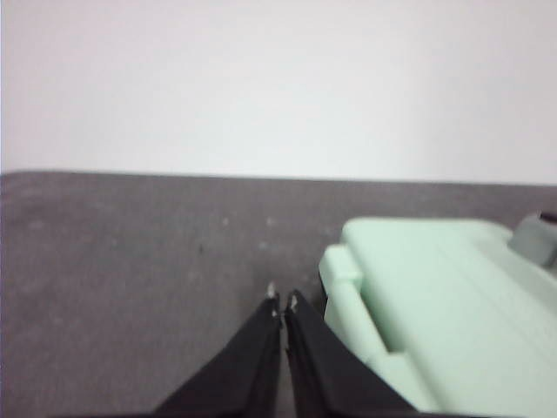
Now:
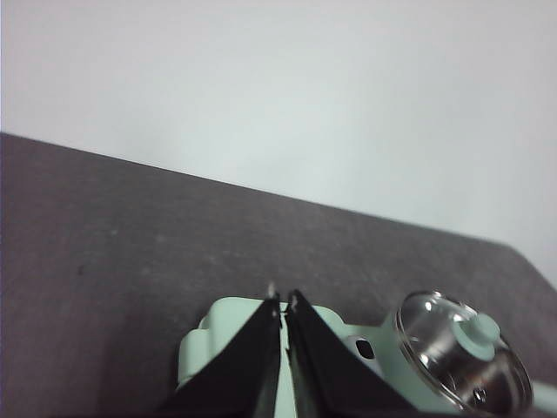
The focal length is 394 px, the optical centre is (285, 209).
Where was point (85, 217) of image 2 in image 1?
[195, 215]
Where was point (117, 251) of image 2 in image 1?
[230, 234]
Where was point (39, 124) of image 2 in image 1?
[143, 158]
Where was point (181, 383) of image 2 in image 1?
[332, 293]
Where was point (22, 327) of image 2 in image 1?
[152, 295]
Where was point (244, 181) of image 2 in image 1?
[339, 174]
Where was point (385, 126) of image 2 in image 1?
[476, 73]
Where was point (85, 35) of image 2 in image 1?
[168, 59]
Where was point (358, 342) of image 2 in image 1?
[541, 217]
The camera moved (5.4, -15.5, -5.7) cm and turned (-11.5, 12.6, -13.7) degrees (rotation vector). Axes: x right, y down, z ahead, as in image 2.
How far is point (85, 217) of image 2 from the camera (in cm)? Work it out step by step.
Same point in image 1: (195, 215)
Lens distortion: small
Without the rotation = (195, 215) rotated by (11.5, -12.6, 13.7) degrees = (106, 98)
Parallax in y = 98 - 217 = -119 px
Pixels from centre = 98 - 209 = -111 px
Depth = (focal length * move down - pixels from centre * move ahead) / parallax = (394 * (-15.5) - (-111) * (-5.7)) / (-119) = (-6107 - 632.7) / (-119) = -6739.7 / (-119) = 56.6 cm
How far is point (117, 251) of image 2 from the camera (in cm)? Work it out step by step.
Same point in image 1: (230, 234)
Lens distortion: small
Without the rotation = (230, 234) rotated by (11.5, -12.6, 13.7) degrees = (142, 128)
Parallax in y = 128 - 251 = -123 px
Pixels from centre = 128 - 209 = -81 px
Depth = (focal length * move down - pixels from centre * move ahead) / parallax = (394 * (-15.5) - (-81) * (-5.7)) / (-123) = (-6107 - 461.7) / (-123) = -6568.7 / (-123) = 53.4 cm
